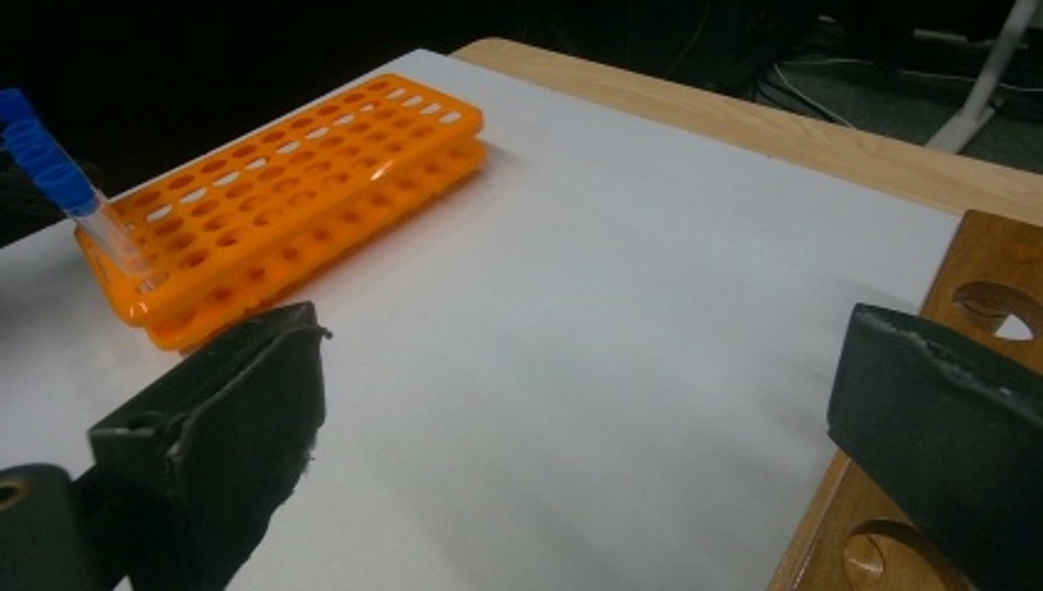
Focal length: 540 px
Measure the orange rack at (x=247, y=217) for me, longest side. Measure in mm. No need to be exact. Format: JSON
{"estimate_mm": 240}
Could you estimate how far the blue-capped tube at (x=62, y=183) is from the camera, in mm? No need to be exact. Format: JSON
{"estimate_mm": 226}
